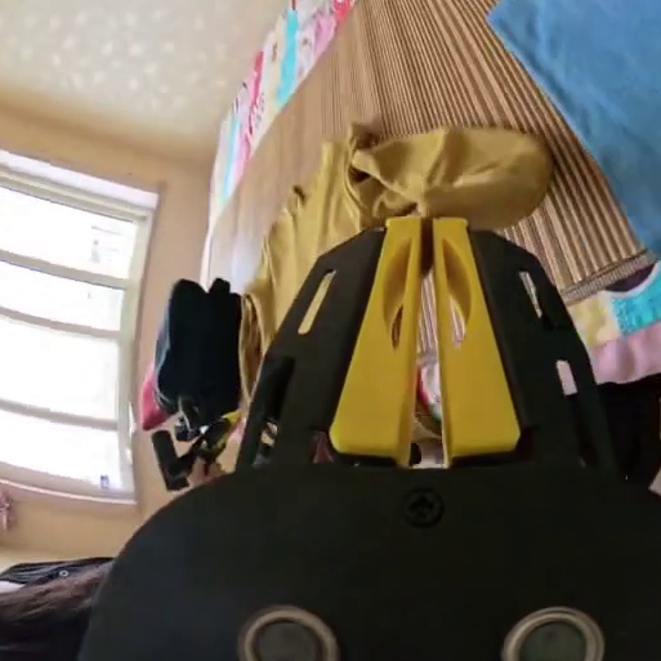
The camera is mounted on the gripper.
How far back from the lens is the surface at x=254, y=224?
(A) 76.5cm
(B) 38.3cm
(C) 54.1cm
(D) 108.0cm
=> (D)
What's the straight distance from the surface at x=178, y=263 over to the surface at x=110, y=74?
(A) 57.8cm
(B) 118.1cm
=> (B)
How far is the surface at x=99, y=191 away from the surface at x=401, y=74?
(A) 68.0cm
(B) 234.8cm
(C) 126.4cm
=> (B)
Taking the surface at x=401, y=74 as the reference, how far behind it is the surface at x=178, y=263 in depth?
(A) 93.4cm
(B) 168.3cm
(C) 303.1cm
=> (B)
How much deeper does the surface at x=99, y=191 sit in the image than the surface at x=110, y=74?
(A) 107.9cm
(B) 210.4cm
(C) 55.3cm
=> (C)
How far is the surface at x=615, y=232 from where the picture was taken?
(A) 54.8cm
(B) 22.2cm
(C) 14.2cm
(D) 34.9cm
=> (B)
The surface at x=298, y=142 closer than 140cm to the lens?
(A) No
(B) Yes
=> (B)
